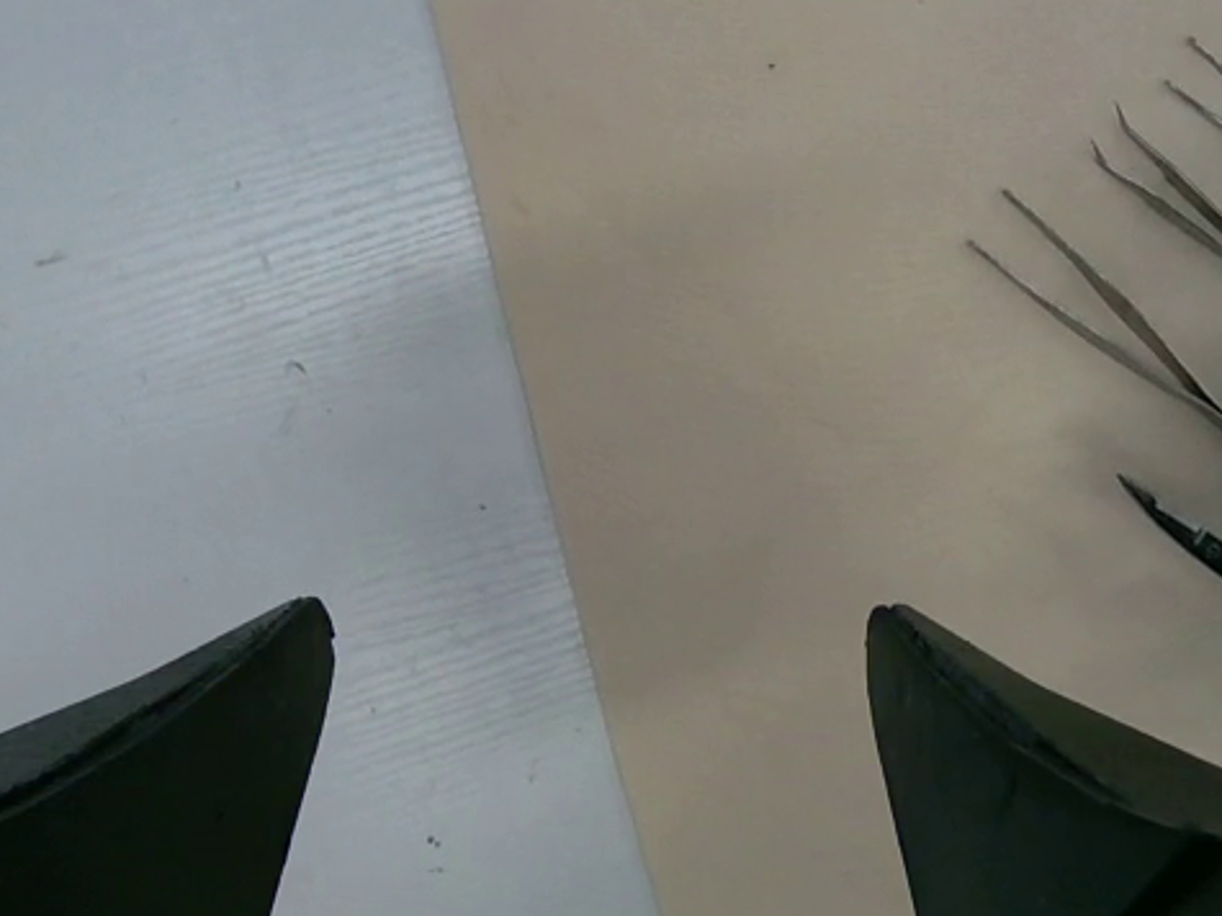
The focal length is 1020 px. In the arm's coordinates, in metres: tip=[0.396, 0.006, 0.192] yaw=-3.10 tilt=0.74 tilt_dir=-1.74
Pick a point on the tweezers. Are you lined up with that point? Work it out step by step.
Tweezers: pixel (1187, 392)
Spot straight below the gripper: (520, 473)
Gap right in the image ≈ 0.235 m
Gap up in the image ≈ 0.025 m
Image right, in the arm's axes = (cos(yaw), sin(yaw)) = (cos(-3.10), sin(-3.10)) = (-0.999, -0.042)
Image up, in the arm's axes = (-sin(yaw), cos(yaw)) = (0.042, -0.999)
Move = gap right × image right + gap up × image up = 0.235 × (-0.999, -0.042) + 0.025 × (0.042, -0.999) = (-0.234, -0.035) m
Target = tip + move = (0.396, 0.006) + (-0.234, -0.035) = (0.162, -0.029) m
Distance to move = √((-0.234)² + (-0.035)²) = 0.237 m
Lined up (within 0.02 m)? 0.237 ≥ 0.02, so no
